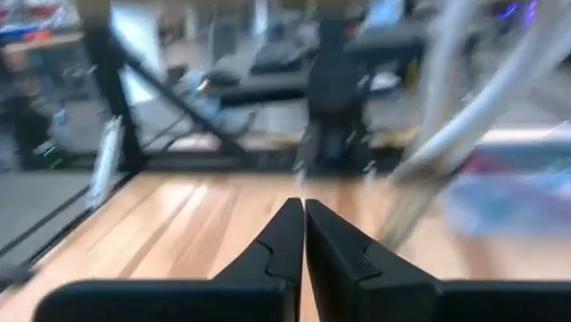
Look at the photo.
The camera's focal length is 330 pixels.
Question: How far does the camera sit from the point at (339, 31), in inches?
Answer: 17.8

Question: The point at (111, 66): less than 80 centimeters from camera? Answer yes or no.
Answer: Yes.

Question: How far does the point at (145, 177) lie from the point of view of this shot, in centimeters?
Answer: 58.4

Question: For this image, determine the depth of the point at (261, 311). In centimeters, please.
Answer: 3.6

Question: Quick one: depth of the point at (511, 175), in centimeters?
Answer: 34.1

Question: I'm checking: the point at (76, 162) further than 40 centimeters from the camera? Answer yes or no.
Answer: Yes.

